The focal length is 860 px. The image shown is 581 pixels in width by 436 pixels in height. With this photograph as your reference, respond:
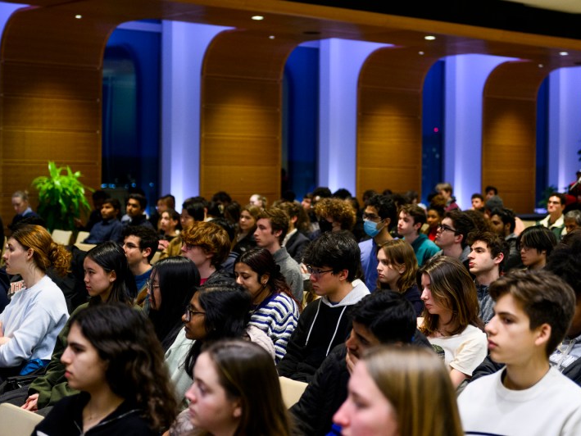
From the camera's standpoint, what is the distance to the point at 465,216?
22.1 feet

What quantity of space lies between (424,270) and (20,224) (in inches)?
141

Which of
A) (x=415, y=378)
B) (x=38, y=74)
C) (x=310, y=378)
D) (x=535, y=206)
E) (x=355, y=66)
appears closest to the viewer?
(x=415, y=378)

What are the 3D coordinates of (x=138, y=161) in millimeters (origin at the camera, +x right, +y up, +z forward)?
(-2478, 913, 14020)

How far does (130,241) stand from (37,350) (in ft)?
4.40

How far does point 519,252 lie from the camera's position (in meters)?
6.63

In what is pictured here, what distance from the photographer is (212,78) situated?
45.2 ft

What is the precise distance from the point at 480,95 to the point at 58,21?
9.11m

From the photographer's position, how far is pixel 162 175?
554 inches

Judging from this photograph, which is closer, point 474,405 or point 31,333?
point 474,405

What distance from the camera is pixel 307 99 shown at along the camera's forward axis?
15.7 metres

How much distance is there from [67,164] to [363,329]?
33.4 ft

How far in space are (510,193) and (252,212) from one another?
36.4 feet

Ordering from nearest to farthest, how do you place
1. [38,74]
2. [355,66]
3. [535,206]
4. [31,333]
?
[31,333]
[38,74]
[355,66]
[535,206]

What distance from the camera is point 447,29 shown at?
11961 mm

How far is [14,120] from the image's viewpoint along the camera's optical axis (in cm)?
1204

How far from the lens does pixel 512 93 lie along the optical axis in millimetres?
17810

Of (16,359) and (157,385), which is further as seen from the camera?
(16,359)

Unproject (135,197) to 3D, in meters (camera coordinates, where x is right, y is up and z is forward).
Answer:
(-1.88, 0.25, 10.46)

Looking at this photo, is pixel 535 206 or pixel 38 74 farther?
pixel 535 206

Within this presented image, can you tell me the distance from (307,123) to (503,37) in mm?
4363

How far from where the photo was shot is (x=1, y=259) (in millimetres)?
9214

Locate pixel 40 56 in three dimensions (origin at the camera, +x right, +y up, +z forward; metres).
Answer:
(-3.50, 2.25, 12.08)
